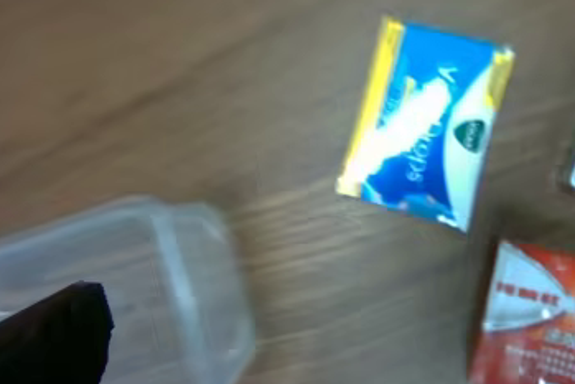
1. i need the depth for the red packet at [552, 289]
(Unit: m) Just the number.
0.307
2. How far is the red packet at [552, 289] laterally from where the fingertips are, in m?
0.112 to the right
